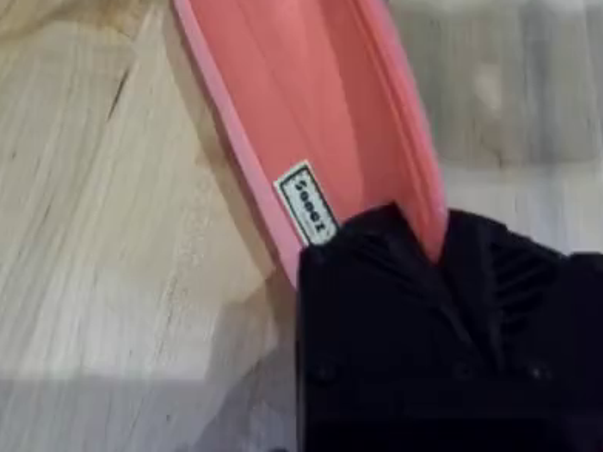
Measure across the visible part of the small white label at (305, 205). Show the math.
True span ≈ 1.4 cm
Opposite edges: (290, 214), (323, 197)
Span in pixels = sqrt((323 - 290)^2 + (214 - 197)^2) = 37 px
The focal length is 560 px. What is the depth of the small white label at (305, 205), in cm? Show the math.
Distance from the camera = focal length * true span / span in pixels = 560 * 1.4 / 37 = 21.2 cm
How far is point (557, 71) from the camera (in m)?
0.364
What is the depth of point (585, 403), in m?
0.104
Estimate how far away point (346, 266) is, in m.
0.157
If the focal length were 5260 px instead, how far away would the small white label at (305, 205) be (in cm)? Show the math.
Distance from the camera = focal length * true span / span in pixels = 5260 * 1.4 / 37 = 199.0 cm
